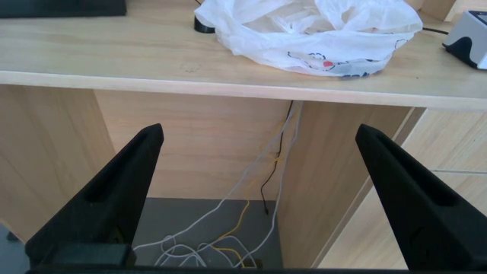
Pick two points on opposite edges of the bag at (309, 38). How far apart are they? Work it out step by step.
Actual size ~ 30.4 cm
Edge pixels: (218, 38), (411, 38)
Apparent size = 411 - 218 = 193 px
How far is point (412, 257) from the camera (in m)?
0.090
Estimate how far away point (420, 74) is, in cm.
38.9
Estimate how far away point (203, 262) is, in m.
1.068
